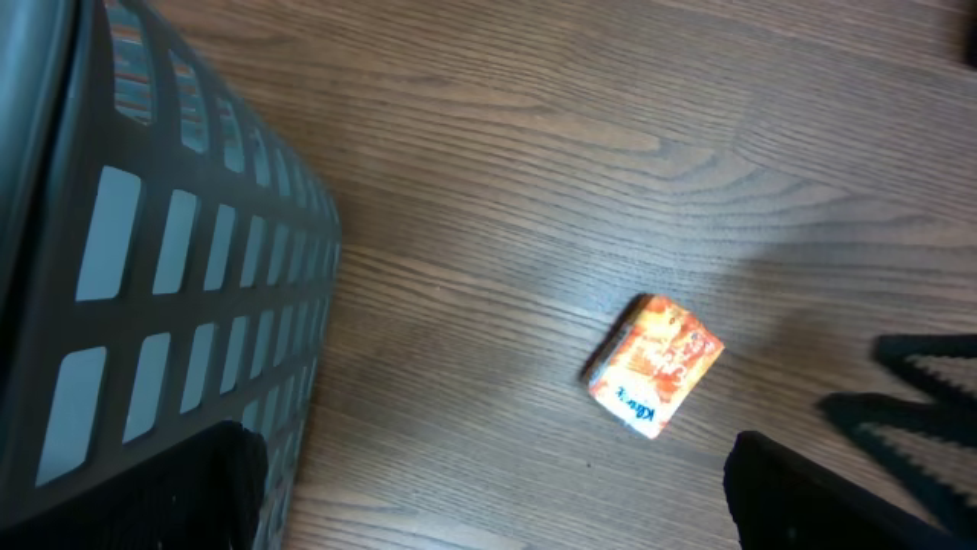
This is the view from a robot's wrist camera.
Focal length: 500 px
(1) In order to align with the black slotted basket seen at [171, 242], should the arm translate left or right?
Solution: My answer: left.
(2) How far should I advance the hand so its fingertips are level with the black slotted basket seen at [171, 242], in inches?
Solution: Around 1.6 inches to go.
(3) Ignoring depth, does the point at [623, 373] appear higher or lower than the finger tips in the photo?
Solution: The point at [623, 373] is higher in the photo.
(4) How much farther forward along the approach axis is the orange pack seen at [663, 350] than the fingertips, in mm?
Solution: 182 millimetres in the pointing direction.
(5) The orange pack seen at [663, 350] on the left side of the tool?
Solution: No
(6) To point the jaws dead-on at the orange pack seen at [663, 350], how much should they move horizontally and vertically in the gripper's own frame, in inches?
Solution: Move the gripper 4.1 inches to the right and 4.0 inches down.
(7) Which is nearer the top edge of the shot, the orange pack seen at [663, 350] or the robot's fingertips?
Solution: The orange pack seen at [663, 350] is closer to the top edge than the robot's fingertips.
